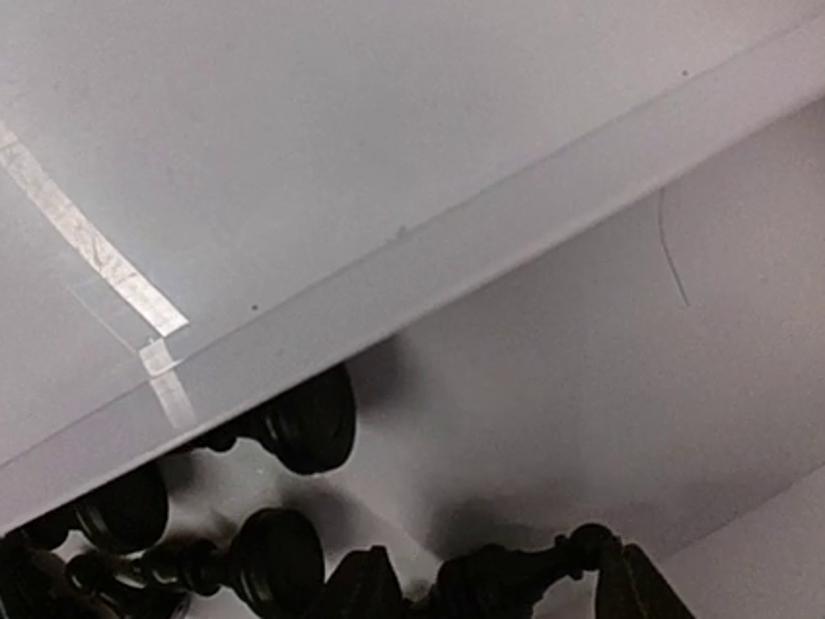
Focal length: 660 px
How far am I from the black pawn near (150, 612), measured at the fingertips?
~64 mm
